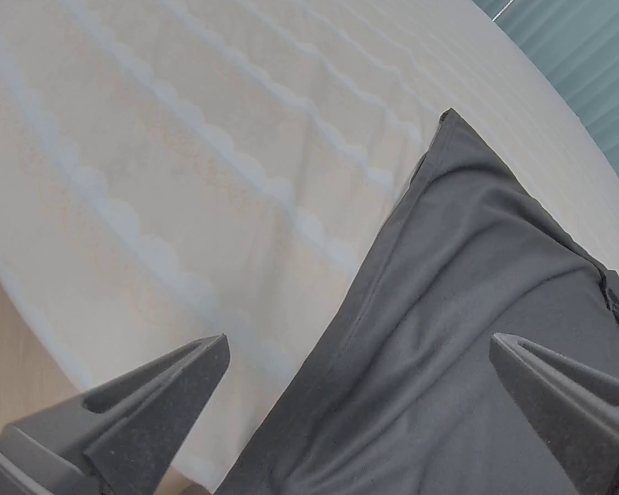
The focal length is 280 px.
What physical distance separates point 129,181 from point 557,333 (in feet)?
1.372

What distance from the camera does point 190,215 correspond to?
0.526 ft

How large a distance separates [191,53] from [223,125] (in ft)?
0.266

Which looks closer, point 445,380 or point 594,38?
point 445,380

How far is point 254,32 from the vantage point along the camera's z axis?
0.749 ft

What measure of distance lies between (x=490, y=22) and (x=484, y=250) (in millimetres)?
1135

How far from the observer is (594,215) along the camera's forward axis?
0.435 meters

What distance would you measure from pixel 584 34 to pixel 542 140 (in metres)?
1.135

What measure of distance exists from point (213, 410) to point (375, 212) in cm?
16.4

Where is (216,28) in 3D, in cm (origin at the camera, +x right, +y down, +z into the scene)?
(-9.5, -19.6, 21.4)

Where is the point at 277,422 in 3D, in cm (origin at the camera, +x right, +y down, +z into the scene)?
(-1.9, 9.3, 14.2)

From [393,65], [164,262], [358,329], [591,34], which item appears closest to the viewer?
[164,262]

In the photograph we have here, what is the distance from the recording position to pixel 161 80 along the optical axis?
6.98 inches

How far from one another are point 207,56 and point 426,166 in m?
0.213

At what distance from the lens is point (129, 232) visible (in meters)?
0.146

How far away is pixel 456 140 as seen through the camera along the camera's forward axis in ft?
0.857

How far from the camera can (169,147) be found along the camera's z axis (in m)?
0.166

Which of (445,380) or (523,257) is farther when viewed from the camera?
(523,257)

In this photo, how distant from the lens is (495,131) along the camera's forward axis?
34.5 cm

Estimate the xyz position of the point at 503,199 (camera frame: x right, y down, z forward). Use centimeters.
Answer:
(21.5, -4.8, 26.8)

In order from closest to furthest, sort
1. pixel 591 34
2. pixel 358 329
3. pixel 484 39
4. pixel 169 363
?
1. pixel 169 363
2. pixel 358 329
3. pixel 484 39
4. pixel 591 34

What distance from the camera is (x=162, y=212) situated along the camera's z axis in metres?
0.155

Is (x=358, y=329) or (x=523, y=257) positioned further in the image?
(x=523, y=257)
